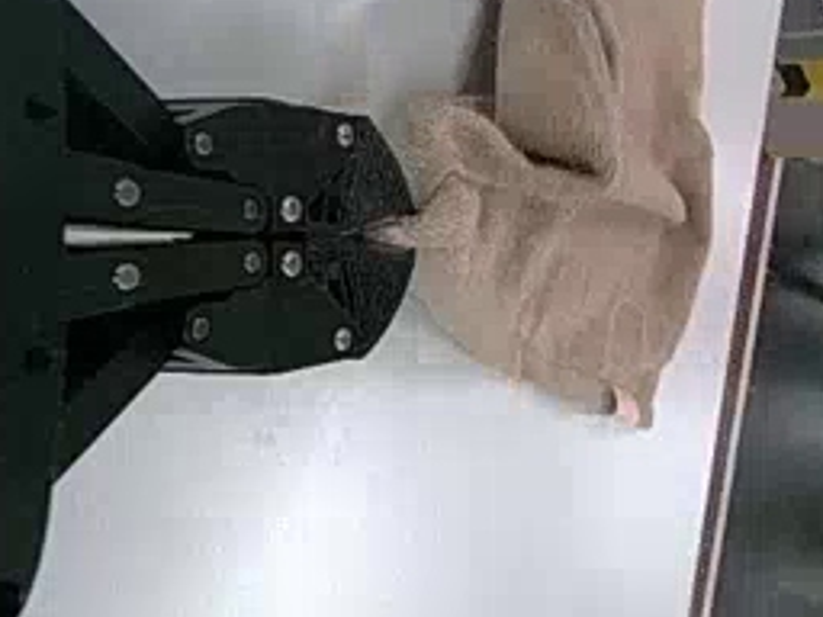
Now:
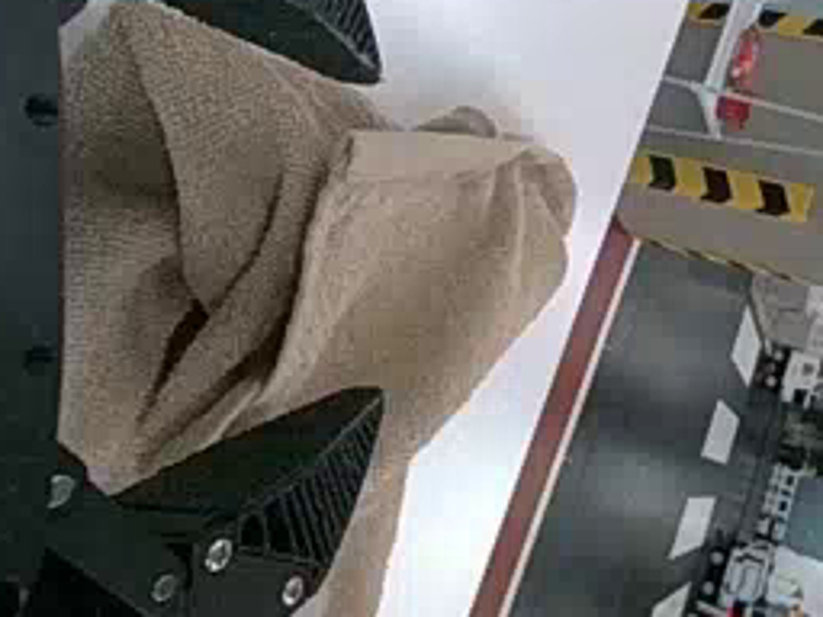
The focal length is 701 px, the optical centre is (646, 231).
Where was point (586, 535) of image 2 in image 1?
[781, 462]
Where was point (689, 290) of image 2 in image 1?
out of view
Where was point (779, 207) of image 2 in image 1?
out of view
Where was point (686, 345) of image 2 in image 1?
out of view
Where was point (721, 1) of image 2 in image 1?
out of view
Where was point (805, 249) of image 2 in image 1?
out of view
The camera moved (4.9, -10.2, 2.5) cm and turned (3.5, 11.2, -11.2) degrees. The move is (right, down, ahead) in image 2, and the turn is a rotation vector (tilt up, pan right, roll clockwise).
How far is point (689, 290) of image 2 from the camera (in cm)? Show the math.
Same point in image 1: out of view, so can't triangulate
Depth: about 451.2 cm
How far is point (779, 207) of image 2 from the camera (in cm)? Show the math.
Same point in image 1: out of view, so can't triangulate
Depth: about 221.1 cm
